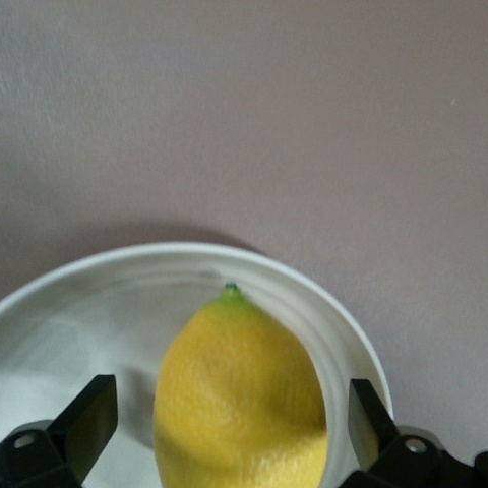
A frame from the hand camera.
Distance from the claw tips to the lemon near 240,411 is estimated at 0.044 metres.
